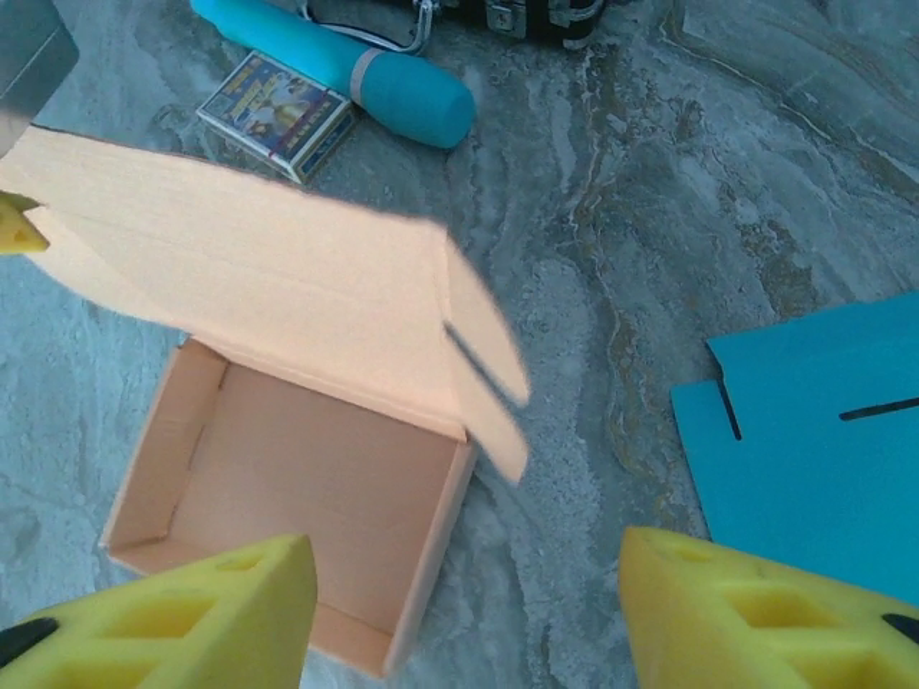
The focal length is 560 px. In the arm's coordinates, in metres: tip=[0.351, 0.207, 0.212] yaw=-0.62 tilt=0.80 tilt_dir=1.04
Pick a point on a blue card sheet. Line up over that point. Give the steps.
Blue card sheet: at (819, 432)
Spot straight below the gripper: (504, 553)
Offset right in the picture ≈ 0.150 m
Offset up in the picture ≈ 0.050 m
Picture right, in the arm's axes = (cos(yaw), sin(yaw)) = (cos(-0.62), sin(-0.62)) = (0.814, -0.581)
Picture up, in the arm's axes = (-sin(yaw), cos(yaw)) = (0.581, 0.814)
Move = offset right * picture right + offset up * picture up = 0.150 * (0.814, -0.581) + 0.050 * (0.581, 0.814) = (0.151, -0.046) m
New position = tip + move = (0.351, 0.207) + (0.151, -0.046) = (0.502, 0.161) m
Length of the move = sqrt(0.151^2 + (-0.046)^2) = 0.158 m
Already lined up (within 0.02 m)? 0.158 >= 0.02, so no
